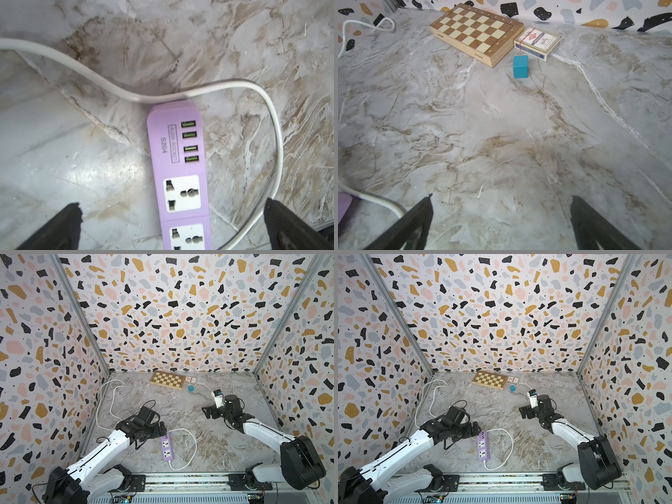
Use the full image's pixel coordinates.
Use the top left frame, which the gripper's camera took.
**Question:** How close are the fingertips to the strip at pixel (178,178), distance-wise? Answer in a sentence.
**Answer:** The Euclidean distance from the gripper fingertips to the strip at pixel (178,178) is 7.9 cm.

